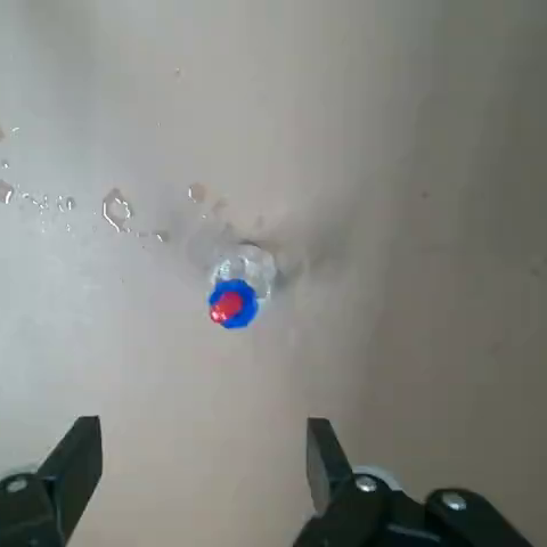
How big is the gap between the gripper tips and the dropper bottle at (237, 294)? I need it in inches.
6.4 in.
